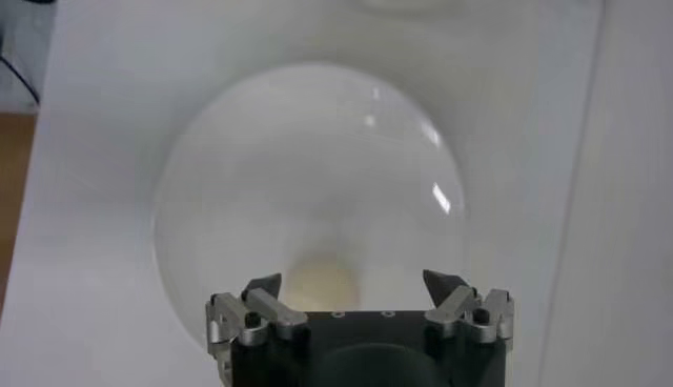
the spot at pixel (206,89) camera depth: 32.5 centimeters.
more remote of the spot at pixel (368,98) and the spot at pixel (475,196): The spot at pixel (475,196).
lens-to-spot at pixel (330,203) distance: 36.1 centimeters.
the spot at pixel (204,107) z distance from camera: 32.6 centimeters.
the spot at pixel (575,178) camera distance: 45.8 centimeters.
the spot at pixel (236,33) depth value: 33.0 centimeters.
